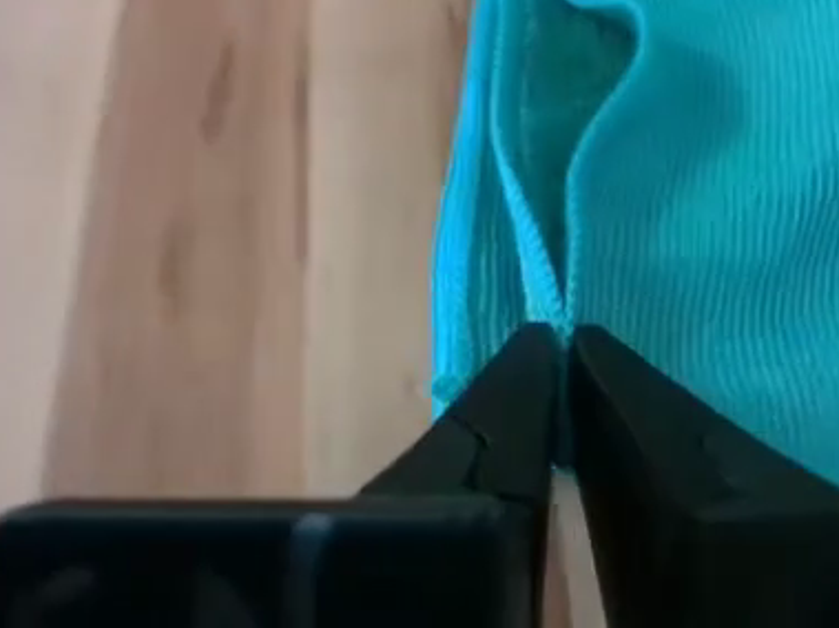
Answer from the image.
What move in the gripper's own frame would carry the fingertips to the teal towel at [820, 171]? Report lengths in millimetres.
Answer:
54 millimetres right, 18 millimetres up, 47 millimetres forward
